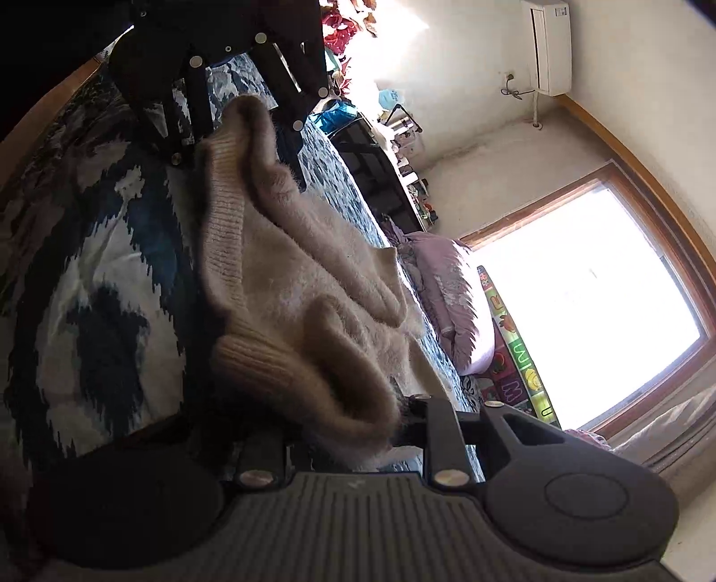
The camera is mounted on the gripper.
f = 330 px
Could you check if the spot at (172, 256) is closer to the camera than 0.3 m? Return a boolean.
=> True
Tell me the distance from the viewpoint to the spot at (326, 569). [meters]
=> 0.04
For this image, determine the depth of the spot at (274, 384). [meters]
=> 0.09
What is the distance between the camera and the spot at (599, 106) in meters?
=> 1.64
